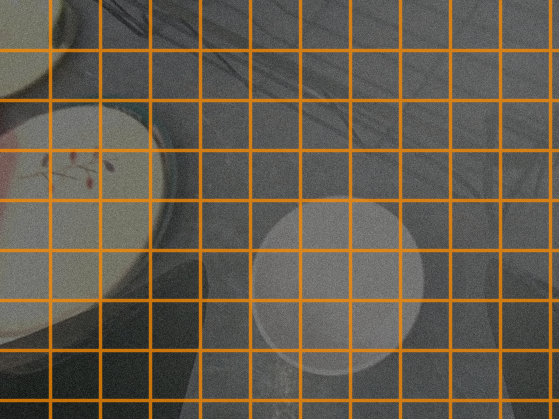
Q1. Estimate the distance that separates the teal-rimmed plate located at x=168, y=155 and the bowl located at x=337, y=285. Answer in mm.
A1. 179 millimeters.

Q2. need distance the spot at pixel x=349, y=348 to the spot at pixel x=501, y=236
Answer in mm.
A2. 129 millimeters.

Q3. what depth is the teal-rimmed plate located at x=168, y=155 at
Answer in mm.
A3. 418 millimeters.

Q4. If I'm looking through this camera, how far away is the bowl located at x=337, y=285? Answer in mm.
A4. 344 millimeters.

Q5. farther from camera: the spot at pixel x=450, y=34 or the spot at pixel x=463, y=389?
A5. The spot at pixel x=450, y=34.

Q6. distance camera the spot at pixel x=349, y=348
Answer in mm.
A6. 319 millimeters.

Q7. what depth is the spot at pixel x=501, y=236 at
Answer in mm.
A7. 318 millimeters.

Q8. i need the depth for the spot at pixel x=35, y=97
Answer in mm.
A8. 535 millimeters.

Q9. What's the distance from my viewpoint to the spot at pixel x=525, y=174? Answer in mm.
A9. 289 millimeters.

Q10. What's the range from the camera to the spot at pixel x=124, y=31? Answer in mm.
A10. 519 millimeters.

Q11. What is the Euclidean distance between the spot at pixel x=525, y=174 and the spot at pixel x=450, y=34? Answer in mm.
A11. 151 millimeters.

